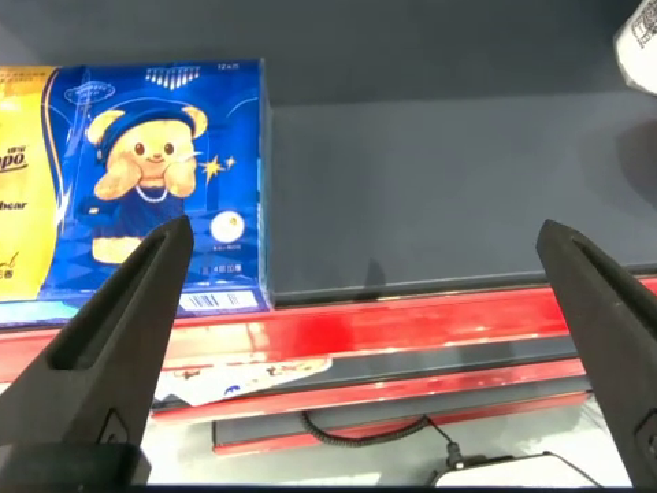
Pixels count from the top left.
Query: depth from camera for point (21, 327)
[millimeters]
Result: Roughly 263 mm.
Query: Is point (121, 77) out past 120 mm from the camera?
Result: Yes.
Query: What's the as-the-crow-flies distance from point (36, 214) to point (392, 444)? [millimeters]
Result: Roughly 961 mm.
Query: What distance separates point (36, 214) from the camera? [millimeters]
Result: Roughly 236 mm.
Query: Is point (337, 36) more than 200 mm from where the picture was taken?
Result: Yes.
